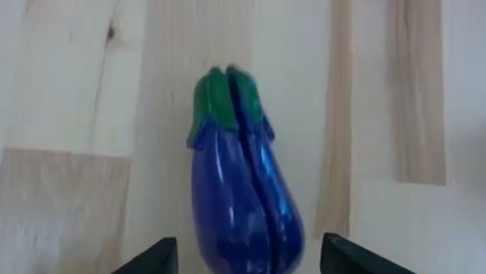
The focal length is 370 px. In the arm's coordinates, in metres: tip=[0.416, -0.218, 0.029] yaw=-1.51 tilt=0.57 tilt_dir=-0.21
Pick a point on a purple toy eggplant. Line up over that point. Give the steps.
Purple toy eggplant: at (249, 225)
Spot straight below the gripper: (247, 251)
Offset right in the image ≈ -0.001 m
Offset up in the image ≈ 0.007 m
Image right, in the arm's axes = (cos(yaw), sin(yaw)) = (cos(-1.51), sin(-1.51)) = (0.061, -0.998)
Image up, in the arm's axes = (-sin(yaw), cos(yaw)) = (0.998, 0.061)
Move = offset right × image right + offset up × image up = -0.001 × (0.061, -0.998) + 0.007 × (0.998, 0.061) = (0.007, 0.001) m
Goal = tip + move = (0.416, -0.218) + (0.007, 0.001) = (0.423, -0.217) m
Length of the move = √(0.007² + 0.001²) = 0.007 m
Lined up before moving (within 0.02 m)? 0.007 < 0.02, so yes
